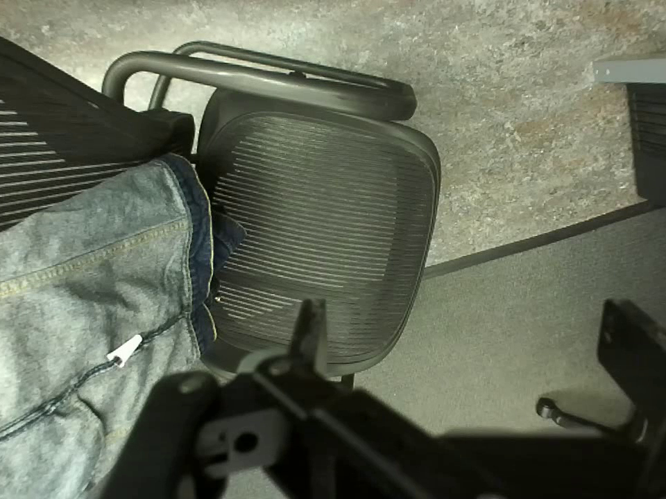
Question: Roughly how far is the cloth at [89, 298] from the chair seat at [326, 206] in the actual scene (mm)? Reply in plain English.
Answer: ~455 mm

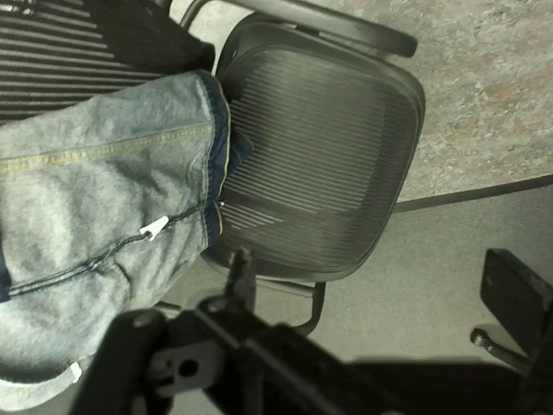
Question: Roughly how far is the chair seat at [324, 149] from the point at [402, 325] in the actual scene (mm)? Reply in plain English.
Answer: ~918 mm

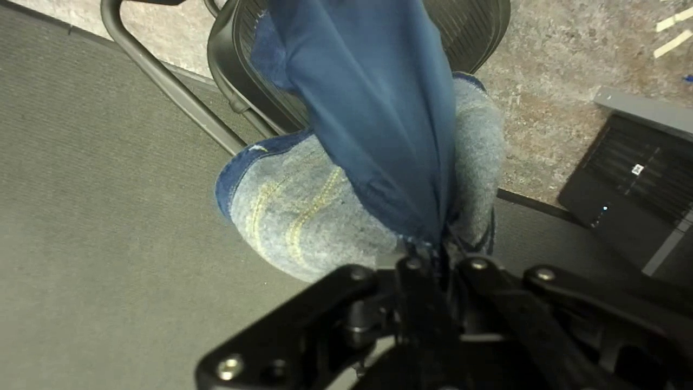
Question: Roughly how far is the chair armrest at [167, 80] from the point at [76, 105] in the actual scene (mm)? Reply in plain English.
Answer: ~932 mm

